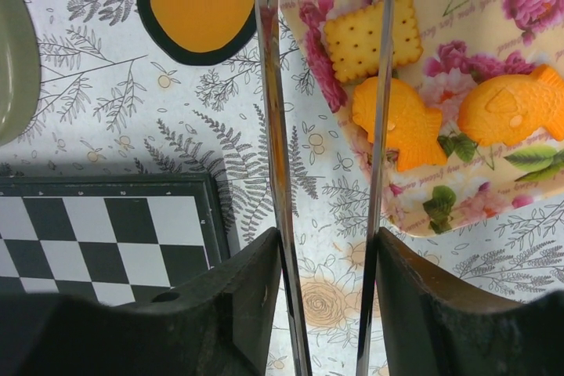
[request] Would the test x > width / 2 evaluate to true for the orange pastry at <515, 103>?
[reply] Yes
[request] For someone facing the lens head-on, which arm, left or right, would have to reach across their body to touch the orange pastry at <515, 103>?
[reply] Right
